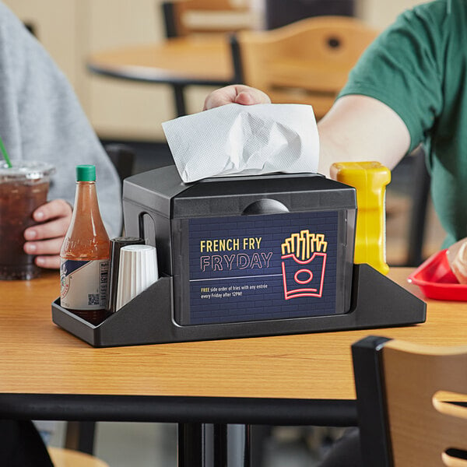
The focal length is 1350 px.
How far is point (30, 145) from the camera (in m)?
2.00
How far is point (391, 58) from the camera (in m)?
1.93
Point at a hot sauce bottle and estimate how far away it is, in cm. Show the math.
Location: (85, 254)
Edge pixels: (85, 319), (86, 165)
Span in pixels = sqrt((86 - 85)**2 + (319 - 165)**2) = 154 px
Real span ~ 16.7 cm
Distance from the camera = focal length * real span / span in pixels = 1350 * 16.7 / 154 = 146.4 cm
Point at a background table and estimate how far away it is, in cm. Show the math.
Location: (171, 64)
Edge pixels: (87, 64), (232, 64)
Span in pixels = 232 - 87 = 145 px
Real span ~ 39.3 cm
Distance from the camera = focal length * real span / span in pixels = 1350 * 39.3 / 145 = 365.9 cm
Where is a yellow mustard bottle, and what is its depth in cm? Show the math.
Location: (367, 209)
Edge pixels: (360, 162), (381, 273)
Span in pixels = sqrt((381 - 360)**2 + (273 - 162)**2) = 113 px
Real span ~ 12.6 cm
Distance from the camera = focal length * real span / span in pixels = 1350 * 12.6 / 113 = 150.5 cm
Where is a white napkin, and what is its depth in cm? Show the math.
Location: (244, 141)
Edge pixels: (170, 145), (317, 136)
Span in pixels = sqrt((317 - 170)**2 + (145 - 136)**2) = 147 px
Real span ~ 16.1 cm
Distance from the camera = focal length * real span / span in pixels = 1350 * 16.1 / 147 = 147.9 cm
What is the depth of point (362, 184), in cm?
150.1
